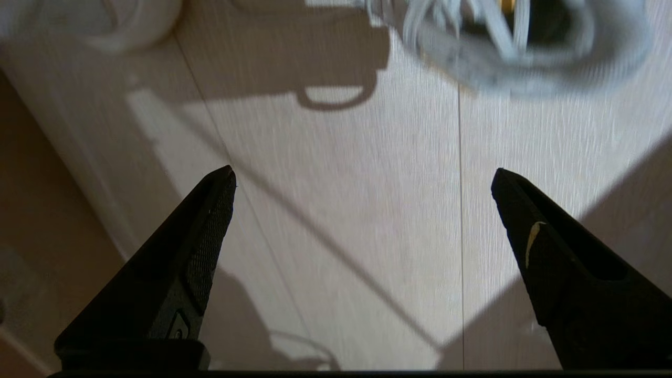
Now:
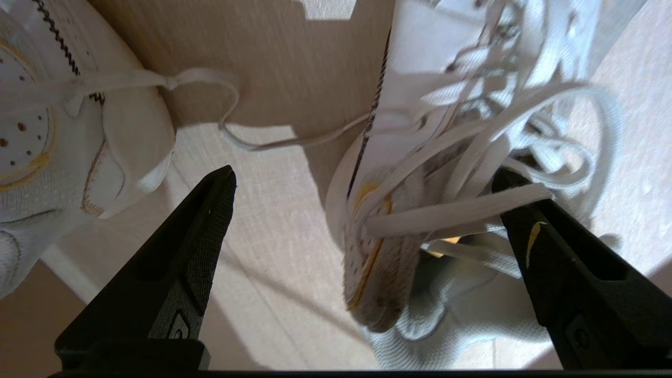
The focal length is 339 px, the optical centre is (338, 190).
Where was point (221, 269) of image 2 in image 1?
[209, 152]
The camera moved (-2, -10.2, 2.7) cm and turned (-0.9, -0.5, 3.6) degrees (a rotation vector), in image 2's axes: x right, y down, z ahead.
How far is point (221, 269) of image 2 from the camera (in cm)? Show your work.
Match in image 1: (209, 152)
Lens distortion: small
With the camera's turn undone = (209, 152) rotated by (0.9, 0.5, -3.6) degrees = (210, 155)
Disparity in y = 155 − 269 = -114 px
Pixels from centre = 155 − 190 = -35 px
Depth = (focal length × move down − pixels from centre × move ahead) ÷ disparity = (339 × (-10.2) − (-35) × 2.7) ÷ (-114) = (-3457.8 − (-94.5)) ÷ (-114) = -3363.3 ÷ (-114) = 29.5 cm
